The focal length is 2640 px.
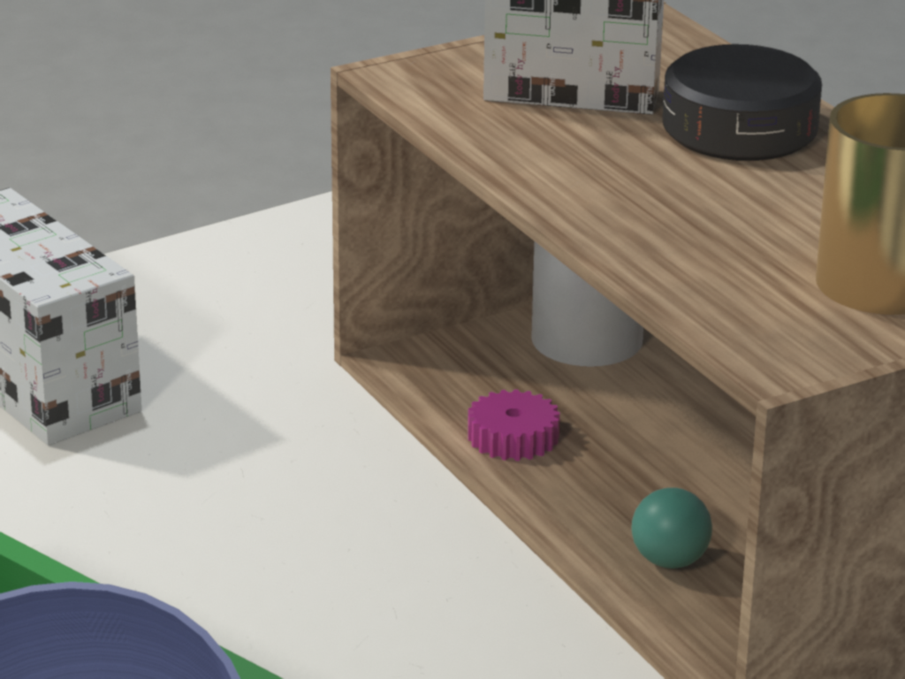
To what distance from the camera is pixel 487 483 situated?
147.8 cm

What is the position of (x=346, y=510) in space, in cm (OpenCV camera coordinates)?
(-5.9, 9.5, 146.6)

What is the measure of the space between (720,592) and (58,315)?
404 mm

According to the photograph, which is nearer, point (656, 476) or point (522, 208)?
point (522, 208)

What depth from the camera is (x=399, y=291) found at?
1.602 metres

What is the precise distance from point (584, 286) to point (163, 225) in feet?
7.205

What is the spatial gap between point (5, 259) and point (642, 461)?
0.385 meters

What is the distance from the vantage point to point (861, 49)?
4.279 m

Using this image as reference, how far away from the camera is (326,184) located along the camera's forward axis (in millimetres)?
3825

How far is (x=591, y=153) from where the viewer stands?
1.420 metres

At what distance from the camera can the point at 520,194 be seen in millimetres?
1375

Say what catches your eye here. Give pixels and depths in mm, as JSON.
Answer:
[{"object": "can", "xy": [741, 102], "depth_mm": 1397}, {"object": "ball", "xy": [672, 528], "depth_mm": 1380}]

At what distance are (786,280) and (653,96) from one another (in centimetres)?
20.2

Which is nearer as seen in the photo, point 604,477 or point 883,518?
point 883,518

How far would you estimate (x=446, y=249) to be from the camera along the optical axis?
160.6cm

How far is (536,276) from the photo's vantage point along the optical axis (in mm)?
1589

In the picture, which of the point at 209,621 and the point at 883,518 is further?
the point at 209,621

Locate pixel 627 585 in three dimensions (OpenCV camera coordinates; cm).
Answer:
(9.2, 13.0, 139.2)
